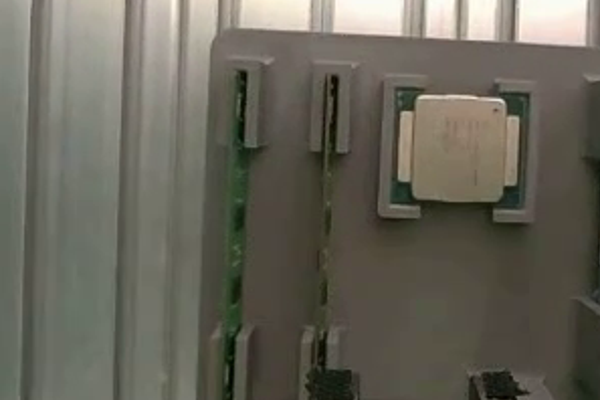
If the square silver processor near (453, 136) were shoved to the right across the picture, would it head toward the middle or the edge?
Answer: the edge
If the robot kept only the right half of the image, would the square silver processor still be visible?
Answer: yes
